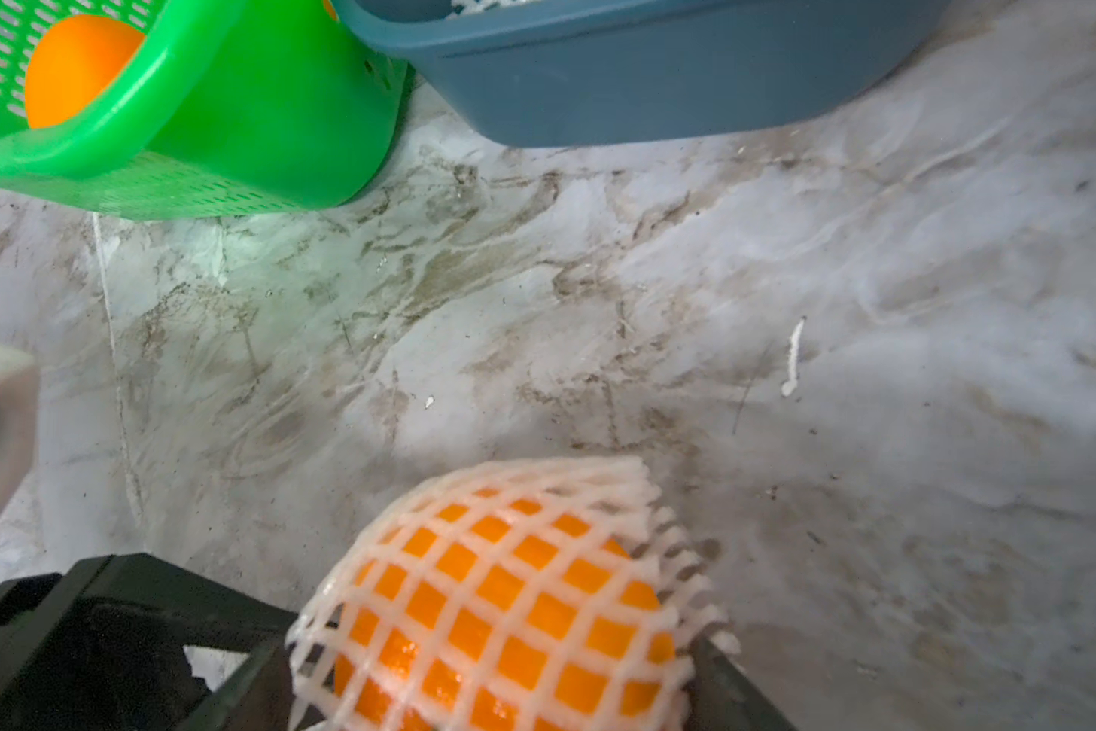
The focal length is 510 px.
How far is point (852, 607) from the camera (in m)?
0.115
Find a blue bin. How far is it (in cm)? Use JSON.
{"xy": [704, 48], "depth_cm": 11.1}
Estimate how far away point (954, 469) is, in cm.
11.1
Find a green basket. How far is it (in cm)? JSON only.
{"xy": [242, 117], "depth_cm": 15.2}
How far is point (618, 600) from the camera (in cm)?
8.3
